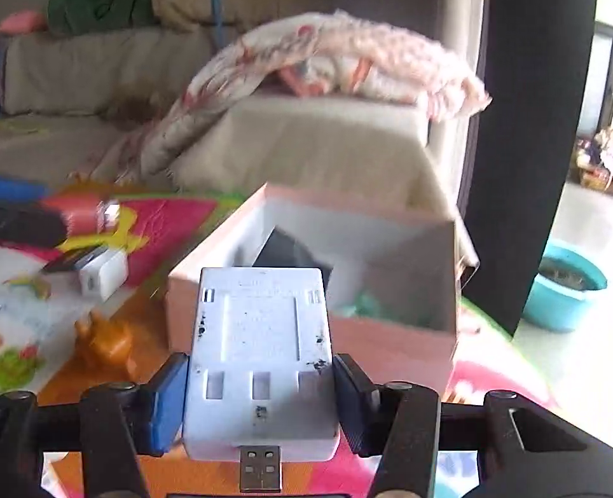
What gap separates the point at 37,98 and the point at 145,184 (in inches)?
37.94

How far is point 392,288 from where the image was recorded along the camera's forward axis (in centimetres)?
44.4

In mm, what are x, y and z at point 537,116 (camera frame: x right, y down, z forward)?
(516, -290, 935)

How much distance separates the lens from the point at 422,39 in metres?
0.579

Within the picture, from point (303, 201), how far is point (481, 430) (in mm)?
392

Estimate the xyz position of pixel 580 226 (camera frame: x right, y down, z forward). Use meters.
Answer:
(1.404, -0.116, 2.133)

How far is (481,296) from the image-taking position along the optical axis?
119.2cm

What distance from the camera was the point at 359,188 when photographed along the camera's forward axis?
56.6 centimetres

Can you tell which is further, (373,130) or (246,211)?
(373,130)

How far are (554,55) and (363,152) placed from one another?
0.643 meters

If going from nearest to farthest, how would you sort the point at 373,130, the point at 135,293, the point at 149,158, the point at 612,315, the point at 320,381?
the point at 320,381 < the point at 135,293 < the point at 373,130 < the point at 149,158 < the point at 612,315

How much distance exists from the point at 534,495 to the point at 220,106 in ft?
2.019

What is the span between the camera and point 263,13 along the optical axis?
1.085 meters

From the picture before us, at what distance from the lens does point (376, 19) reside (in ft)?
3.740

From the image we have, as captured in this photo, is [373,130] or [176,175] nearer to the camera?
[373,130]

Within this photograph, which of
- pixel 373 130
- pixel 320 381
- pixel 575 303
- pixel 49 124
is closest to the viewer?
pixel 320 381

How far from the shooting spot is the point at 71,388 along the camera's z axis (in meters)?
0.291

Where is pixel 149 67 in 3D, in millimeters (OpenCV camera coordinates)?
(-423, -503, 1190)

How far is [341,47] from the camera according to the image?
0.549 metres

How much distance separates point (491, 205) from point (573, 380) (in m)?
0.567

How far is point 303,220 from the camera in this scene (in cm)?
47.0

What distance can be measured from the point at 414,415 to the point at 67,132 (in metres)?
1.170

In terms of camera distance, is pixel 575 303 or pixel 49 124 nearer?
pixel 49 124
